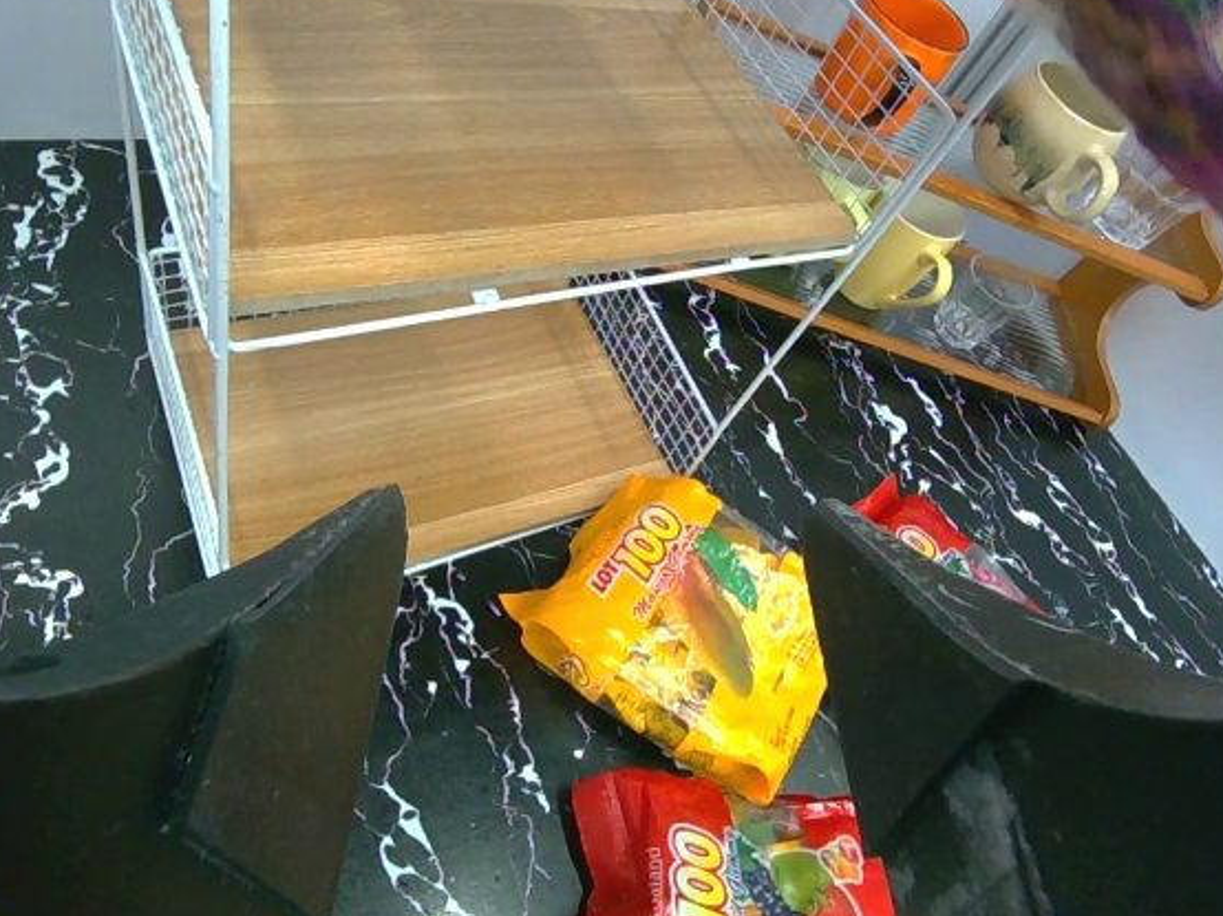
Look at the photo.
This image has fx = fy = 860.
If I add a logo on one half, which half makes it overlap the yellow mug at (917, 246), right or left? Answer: right
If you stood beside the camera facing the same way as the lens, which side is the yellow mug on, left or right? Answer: right
